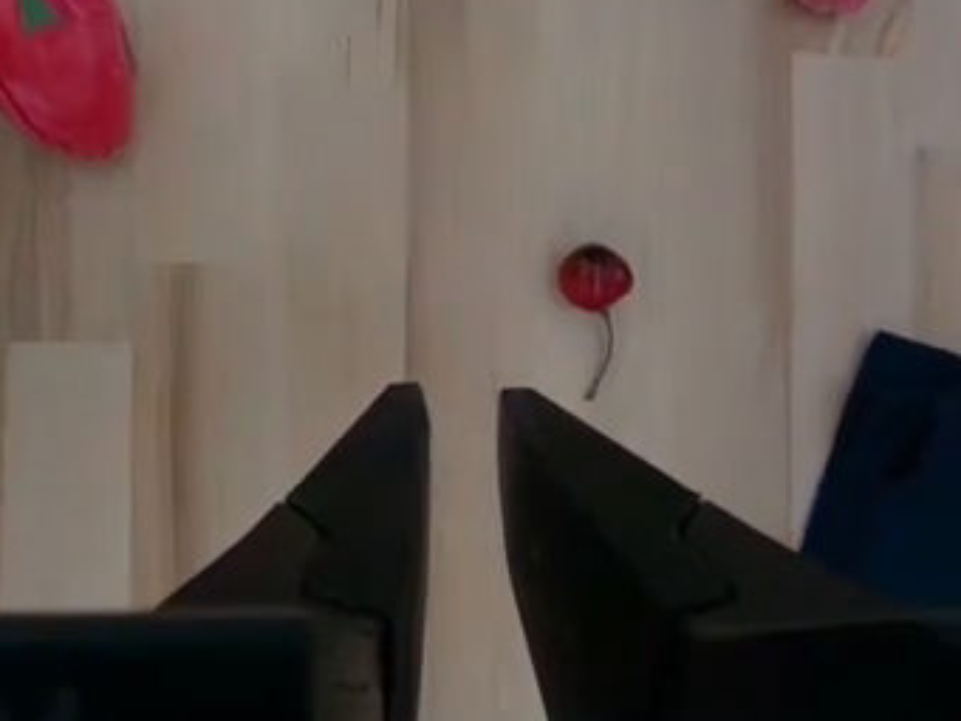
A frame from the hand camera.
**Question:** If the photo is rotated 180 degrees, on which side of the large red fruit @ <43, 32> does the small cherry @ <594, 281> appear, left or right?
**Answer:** left

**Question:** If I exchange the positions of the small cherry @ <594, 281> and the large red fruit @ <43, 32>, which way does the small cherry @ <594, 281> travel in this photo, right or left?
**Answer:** left

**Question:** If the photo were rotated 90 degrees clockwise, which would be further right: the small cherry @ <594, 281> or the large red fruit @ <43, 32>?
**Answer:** the large red fruit

